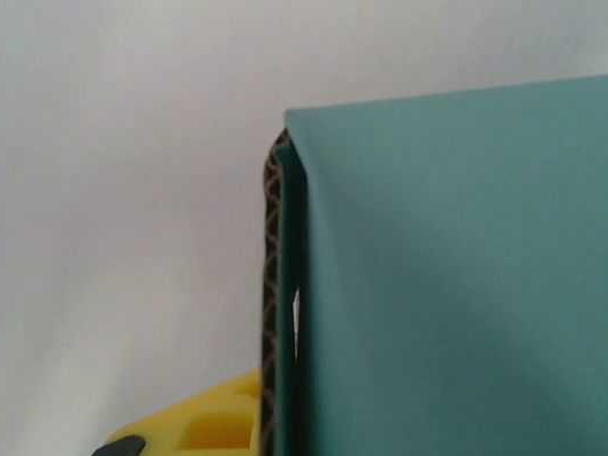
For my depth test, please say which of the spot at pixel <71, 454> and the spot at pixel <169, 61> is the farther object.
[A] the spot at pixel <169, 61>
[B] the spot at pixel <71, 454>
B

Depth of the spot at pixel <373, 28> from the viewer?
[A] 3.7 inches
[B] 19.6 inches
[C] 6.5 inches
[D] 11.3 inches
C

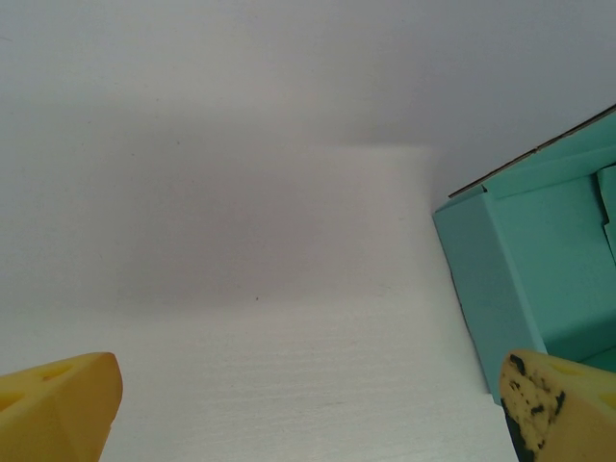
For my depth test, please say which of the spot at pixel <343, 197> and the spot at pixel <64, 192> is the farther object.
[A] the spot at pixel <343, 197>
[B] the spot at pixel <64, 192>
A

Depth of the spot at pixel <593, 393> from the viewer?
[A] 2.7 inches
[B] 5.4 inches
A

